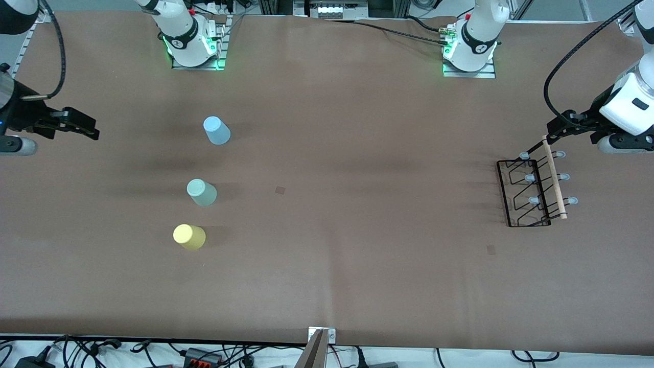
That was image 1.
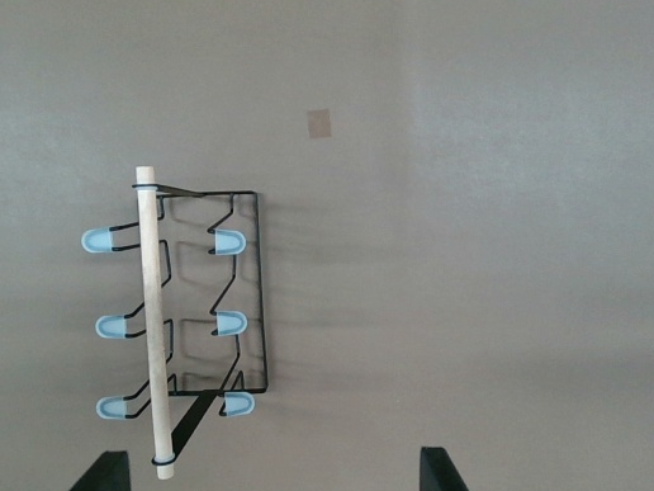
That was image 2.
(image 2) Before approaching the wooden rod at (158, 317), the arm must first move 11 centimeters to the left and 1 centimeter up.
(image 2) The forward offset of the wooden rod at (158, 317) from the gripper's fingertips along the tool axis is 21 centimeters.
